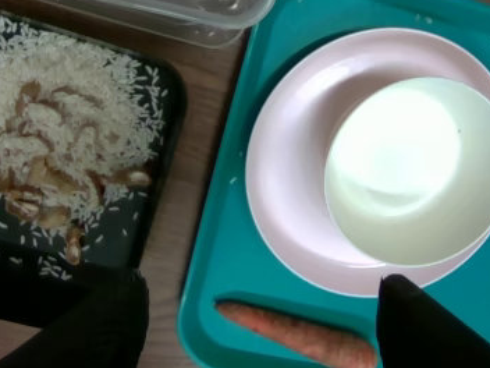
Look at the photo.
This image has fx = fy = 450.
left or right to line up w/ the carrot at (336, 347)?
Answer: right
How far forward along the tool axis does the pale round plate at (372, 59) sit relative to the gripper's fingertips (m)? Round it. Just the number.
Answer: 0.21
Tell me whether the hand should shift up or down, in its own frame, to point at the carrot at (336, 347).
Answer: down
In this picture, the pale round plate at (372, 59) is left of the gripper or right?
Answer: right
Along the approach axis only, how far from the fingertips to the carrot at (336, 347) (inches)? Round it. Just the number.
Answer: 6
